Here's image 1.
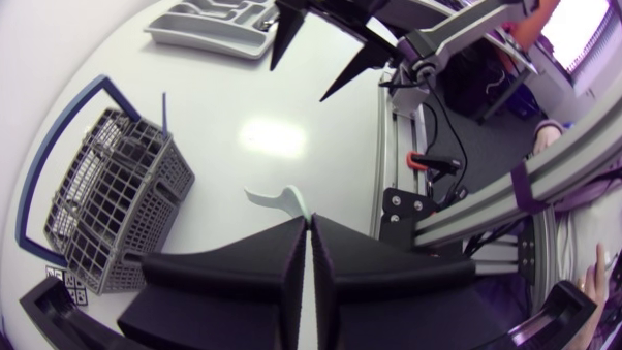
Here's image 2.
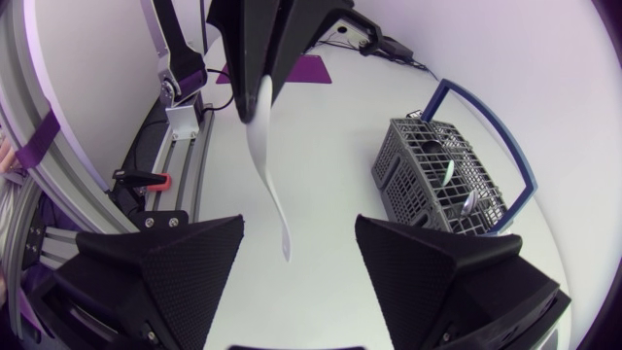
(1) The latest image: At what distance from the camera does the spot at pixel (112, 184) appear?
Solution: Somewhere near 1084 millimeters.
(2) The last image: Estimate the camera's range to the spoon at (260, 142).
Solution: The spoon at (260, 142) sits about 84 millimeters away.
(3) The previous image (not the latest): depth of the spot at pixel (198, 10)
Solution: About 489 millimeters.
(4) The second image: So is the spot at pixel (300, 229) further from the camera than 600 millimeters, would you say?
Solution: No
